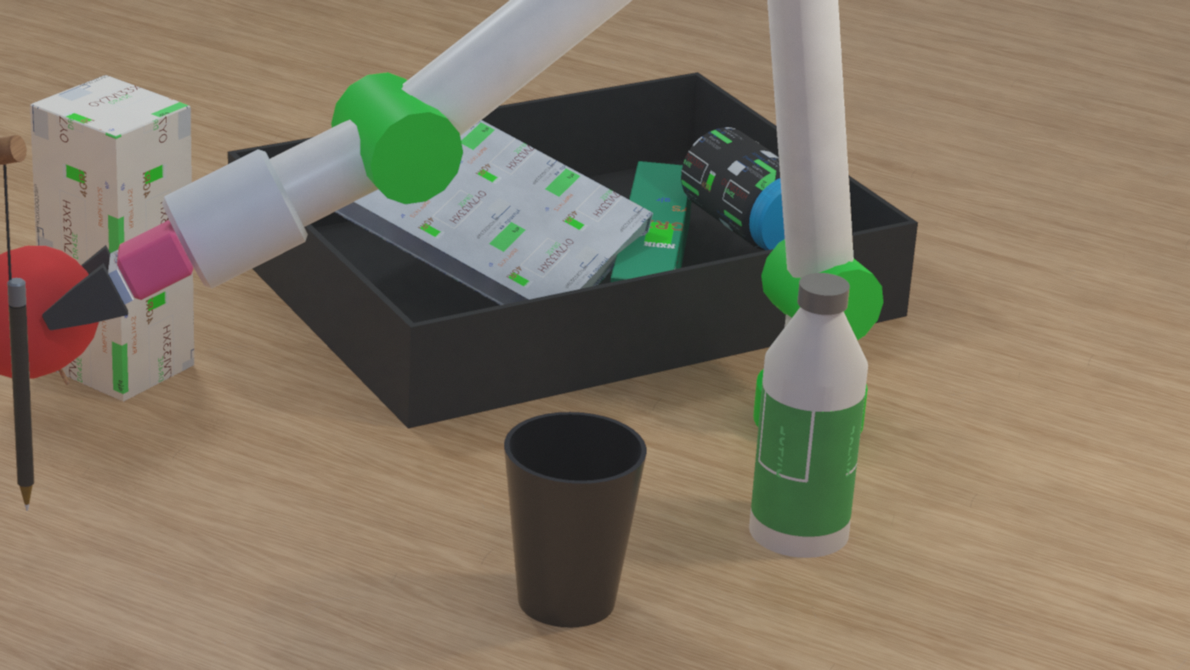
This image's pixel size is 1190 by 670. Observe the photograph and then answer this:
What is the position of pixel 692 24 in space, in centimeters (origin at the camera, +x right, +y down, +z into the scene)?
(8.7, -27.9, 249.7)

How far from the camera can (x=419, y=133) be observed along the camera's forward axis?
5.091ft

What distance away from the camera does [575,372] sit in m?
1.873

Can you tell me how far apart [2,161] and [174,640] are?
0.371 meters

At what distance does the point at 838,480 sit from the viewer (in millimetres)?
1688

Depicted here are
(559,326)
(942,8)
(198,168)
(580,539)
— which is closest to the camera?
(580,539)

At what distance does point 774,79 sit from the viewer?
1722 mm

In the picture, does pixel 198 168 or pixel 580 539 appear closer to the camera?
pixel 580 539

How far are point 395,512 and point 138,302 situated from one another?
0.766 feet

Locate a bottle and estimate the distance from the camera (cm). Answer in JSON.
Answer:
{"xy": [809, 426], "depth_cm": 166.5}

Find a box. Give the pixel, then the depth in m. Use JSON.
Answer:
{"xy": [111, 200], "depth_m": 1.768}

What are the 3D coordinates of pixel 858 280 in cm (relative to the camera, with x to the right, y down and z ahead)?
(16.9, -3.5, 177.8)

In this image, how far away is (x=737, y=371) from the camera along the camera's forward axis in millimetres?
1916

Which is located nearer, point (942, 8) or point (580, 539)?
point (580, 539)

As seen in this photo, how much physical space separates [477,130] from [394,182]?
45.2 cm

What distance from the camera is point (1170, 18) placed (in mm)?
2576

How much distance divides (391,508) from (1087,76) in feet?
3.150

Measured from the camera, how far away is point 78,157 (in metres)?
1.772

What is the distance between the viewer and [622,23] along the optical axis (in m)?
2.490
